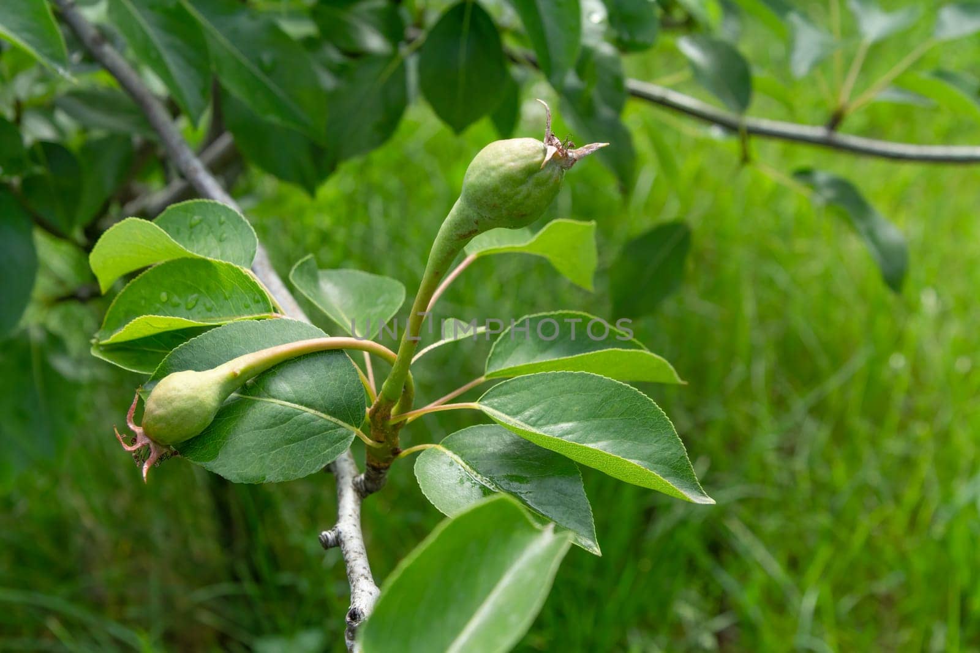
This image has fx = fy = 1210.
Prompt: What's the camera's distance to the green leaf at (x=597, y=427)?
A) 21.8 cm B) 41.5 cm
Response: A

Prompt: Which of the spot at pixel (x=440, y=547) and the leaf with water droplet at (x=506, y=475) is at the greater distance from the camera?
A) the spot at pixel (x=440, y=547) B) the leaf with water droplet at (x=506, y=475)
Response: B

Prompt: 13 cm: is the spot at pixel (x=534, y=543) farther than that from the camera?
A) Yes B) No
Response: A

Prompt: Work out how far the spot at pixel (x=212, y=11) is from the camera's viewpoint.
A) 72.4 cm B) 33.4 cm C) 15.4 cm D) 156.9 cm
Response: B

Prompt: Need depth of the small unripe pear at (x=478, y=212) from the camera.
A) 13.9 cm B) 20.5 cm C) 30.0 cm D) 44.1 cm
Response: B

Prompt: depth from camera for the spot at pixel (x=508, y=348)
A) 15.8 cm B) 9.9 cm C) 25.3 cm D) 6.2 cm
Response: C

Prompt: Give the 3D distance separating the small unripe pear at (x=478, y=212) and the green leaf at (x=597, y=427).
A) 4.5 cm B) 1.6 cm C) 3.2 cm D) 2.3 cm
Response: A

